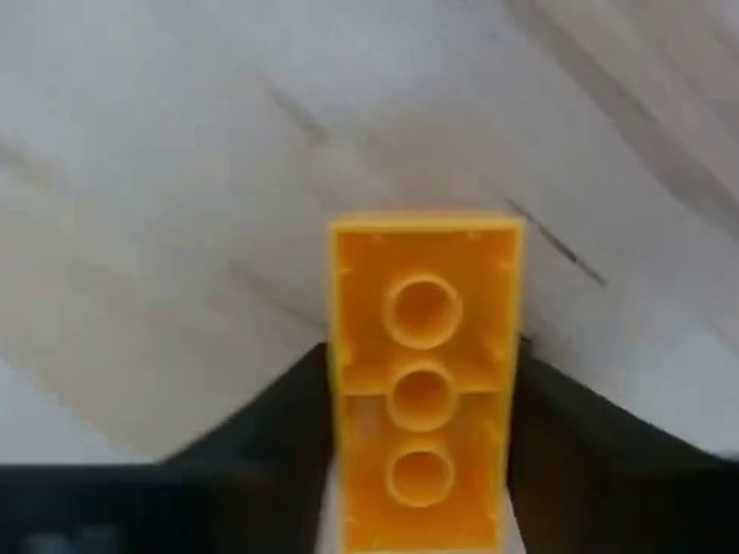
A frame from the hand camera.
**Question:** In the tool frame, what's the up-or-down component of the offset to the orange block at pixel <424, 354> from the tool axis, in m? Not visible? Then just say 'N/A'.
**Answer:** Up: 0.013m

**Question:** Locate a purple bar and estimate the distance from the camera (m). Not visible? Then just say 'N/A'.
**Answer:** N/A

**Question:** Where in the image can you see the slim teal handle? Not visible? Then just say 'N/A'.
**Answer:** N/A

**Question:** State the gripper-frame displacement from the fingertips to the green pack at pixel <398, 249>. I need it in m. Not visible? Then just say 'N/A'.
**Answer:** N/A

